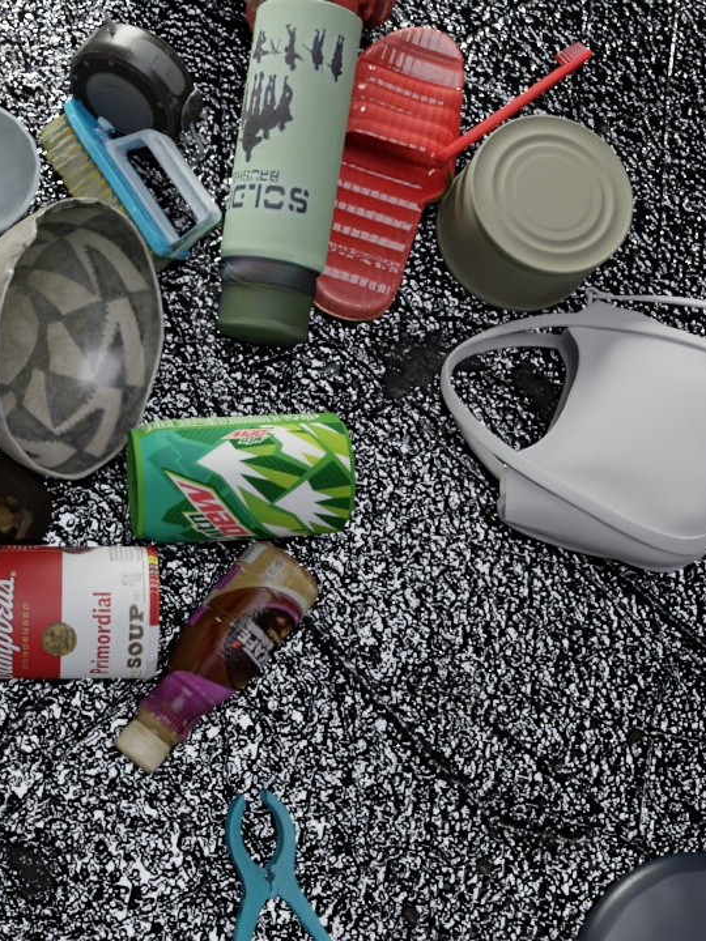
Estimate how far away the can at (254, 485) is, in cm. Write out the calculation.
Edges: (128, 483), (355, 473)
Physical span parallel to the image plane: about 15.3 cm
Span in the image = sqrt((355 - 128)^2 + (483 - 473)^2) = 227 px
Focal length: about 1200 px
Depth = focal length * physical span / span in the image = 1200 * 15.3 / 227 = 80.9 cm
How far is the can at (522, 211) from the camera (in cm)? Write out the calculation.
Edges: (599, 137), (469, 292)
Physical span parallel to the image plane: about 15.1 cm
Span in the image = sqrt((599 - 469)^2 + (292 - 137)^2) = 202 px
Depth = focal length * physical span / span in the image = 1200 * 15.1 / 202 = 89.7 cm
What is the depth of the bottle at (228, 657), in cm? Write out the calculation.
Edges: (293, 557), (134, 763)
Physical span parallel to the image plane: about 17.2 cm
Span in the image = sqrt((293 - 134)^2 + (763 - 557)^2) = 260 px
Depth = focal length * physical span / span in the image = 1200 * 17.2 / 260 = 79.4 cm
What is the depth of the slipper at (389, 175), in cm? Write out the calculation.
Edges: (421, 27), (369, 320)
Physical span parallel to the image plane: about 22.2 cm
Span in the image = sqrt((421 - 369)^2 + (320 - 27)^2) = 298 px
Depth = focal length * physical span / span in the image = 1200 * 22.2 / 298 = 89.4 cm
